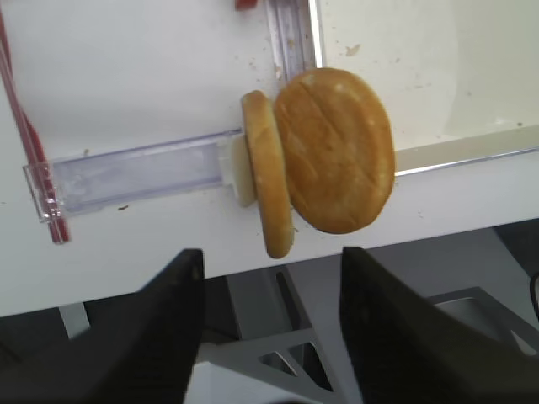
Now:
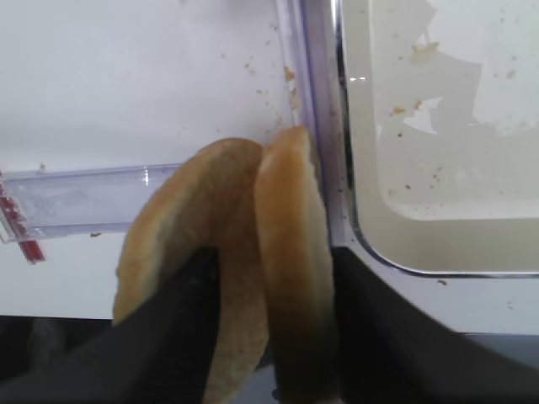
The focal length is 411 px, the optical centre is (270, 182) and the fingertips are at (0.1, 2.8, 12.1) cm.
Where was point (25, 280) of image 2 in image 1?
[53, 262]
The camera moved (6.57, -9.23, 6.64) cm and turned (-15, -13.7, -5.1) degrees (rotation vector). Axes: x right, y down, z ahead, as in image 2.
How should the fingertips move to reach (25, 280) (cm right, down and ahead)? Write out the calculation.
Match in image 1: (53, 262)
Lens distortion: small
Without the rotation = (53, 262) rotated by (15, 13.7, 5.1) degrees = (167, 137)
Parallax in y = 137 - 280 = -143 px
Pixels from centre = 137 - 182 = -45 px
Depth = (focal length * move down - pixels from centre * move ahead) / parallax = (411 * (-9.23) - (-45) * 6.64) / (-143) = (-3793.53 - (-298.8)) / (-143) = -3494.73 / (-143) = 24.4 cm
Right of the camera = (x - centre x) * depth / focal length = (25 - 270) * 24.4 / 411 = -14.5 cm
Down from the camera = (y - centre y) * depth / focal length = (280 - 182) * 24.4 / 411 = 5.8 cm
Offset = (right, down, depth) - fingertips = (-14.5, 5.8, 24.4) - (0.1, 2.8, 12.1) = (-14.6, 3.0, 12.3) cm
Between the fingers? no
